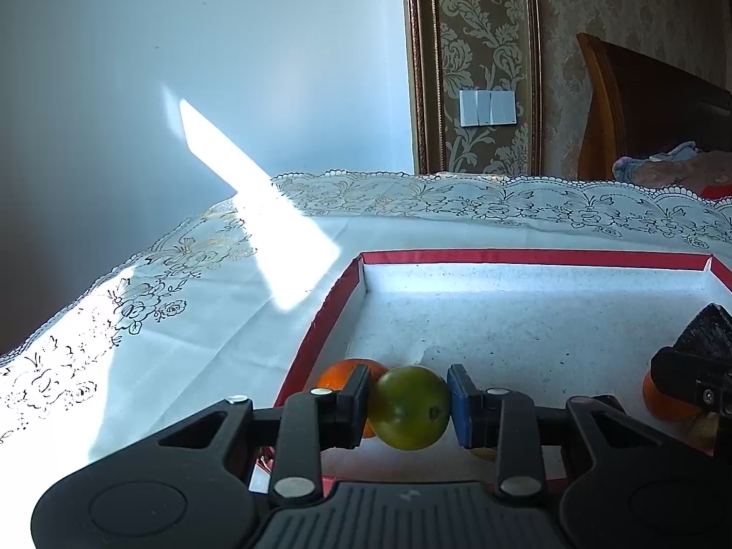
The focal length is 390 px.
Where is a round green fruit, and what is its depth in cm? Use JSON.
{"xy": [408, 407], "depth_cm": 12.9}
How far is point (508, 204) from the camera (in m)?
0.488
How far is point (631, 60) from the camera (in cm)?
104.2
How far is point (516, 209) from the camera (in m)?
0.476
